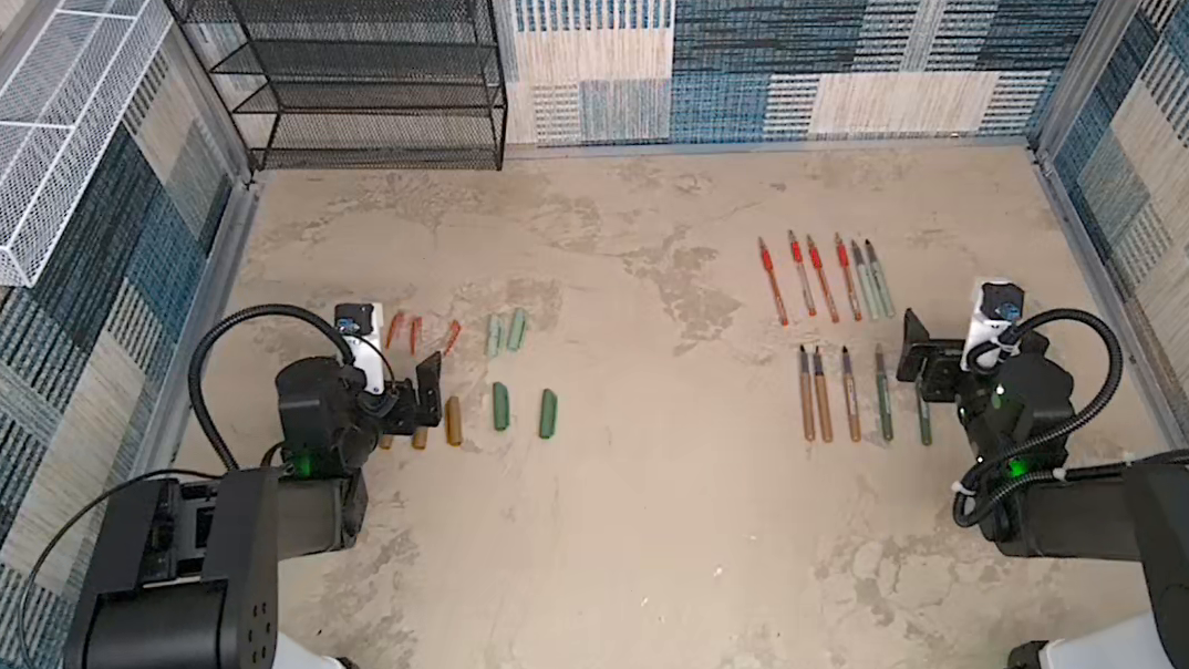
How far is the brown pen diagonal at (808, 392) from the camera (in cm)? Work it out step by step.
Physical size ≈ 11.4 cm
Opposite edges: (804, 344), (812, 439)
Apparent size = √((812 - 804)² + (439 - 344)²) = 95 px
Focal length ≈ 840 px
Depth = focal length × physical size / apparent size = 840 × 11.4 / 95 = 100.8 cm
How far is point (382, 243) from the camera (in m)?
1.15
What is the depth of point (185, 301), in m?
1.12
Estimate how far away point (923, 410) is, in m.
0.95
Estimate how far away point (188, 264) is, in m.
1.12
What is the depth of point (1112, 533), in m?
0.58
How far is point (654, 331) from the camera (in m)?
1.03
